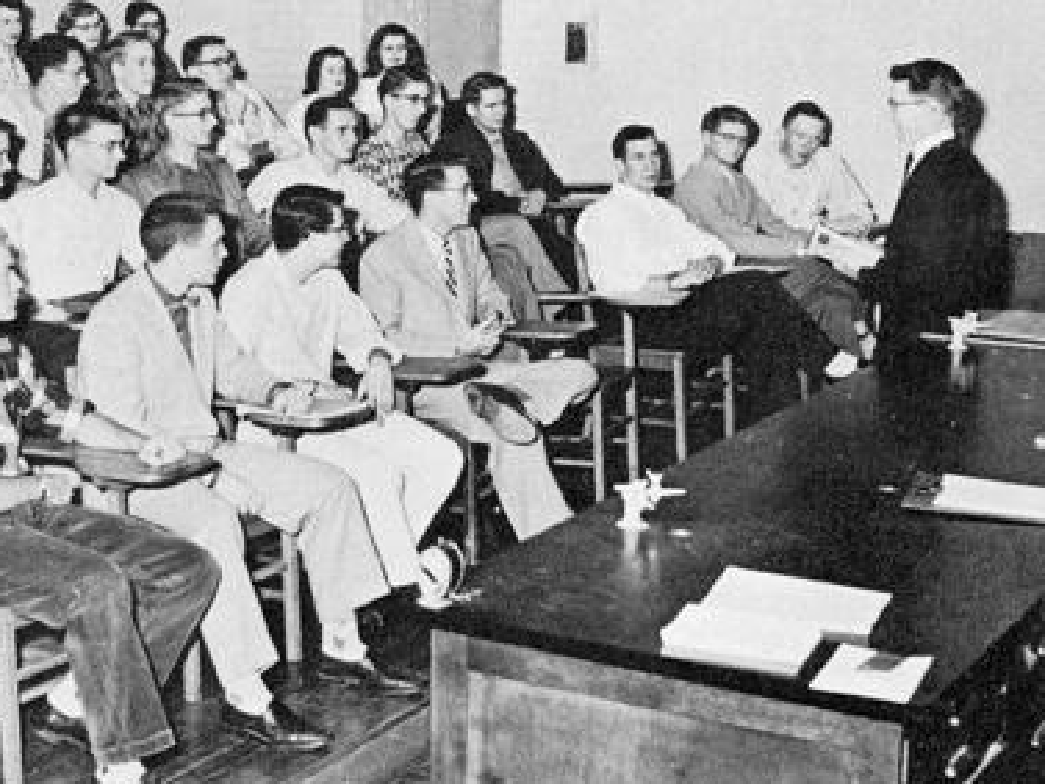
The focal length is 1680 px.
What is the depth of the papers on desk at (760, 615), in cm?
268.8
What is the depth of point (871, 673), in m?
2.484
